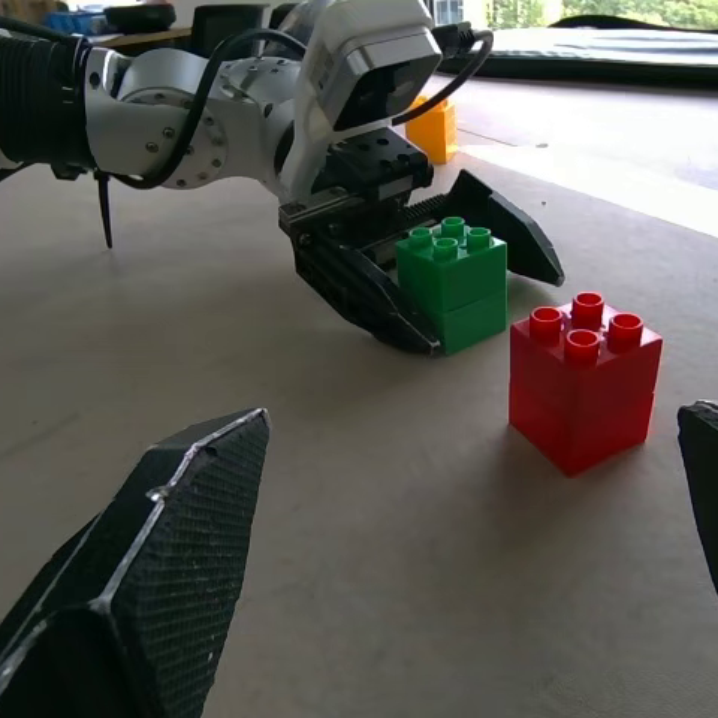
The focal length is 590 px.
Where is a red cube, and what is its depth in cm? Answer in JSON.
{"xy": [584, 382], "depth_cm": 15.7}
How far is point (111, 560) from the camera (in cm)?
6.1
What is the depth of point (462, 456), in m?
0.181
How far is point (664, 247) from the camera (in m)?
0.289
